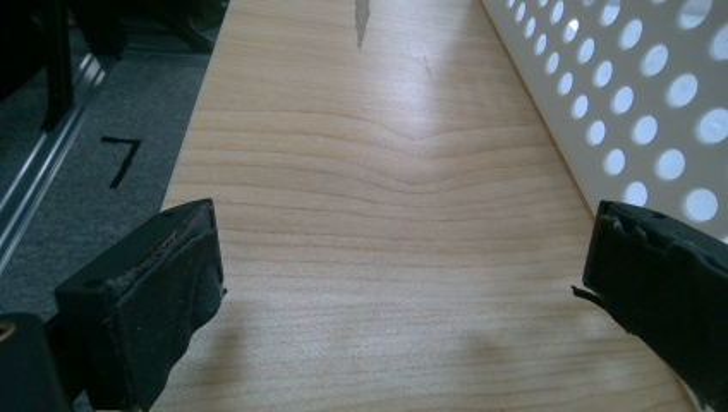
farther from viewpoint the spot at pixel (596, 134) vs the spot at pixel (2, 189): The spot at pixel (2, 189).
dist the spot at pixel (327, 35) to the spot at pixel (493, 54): 9.3 centimeters.
the spot at pixel (266, 254) / the spot at pixel (342, 163) distance: 4.8 centimeters.
real distance the spot at pixel (596, 134) to the spot at pixel (2, 189): 115.6 centimeters.
nearer of the spot at pixel (493, 54) and the spot at pixel (266, 254): The spot at pixel (266, 254).
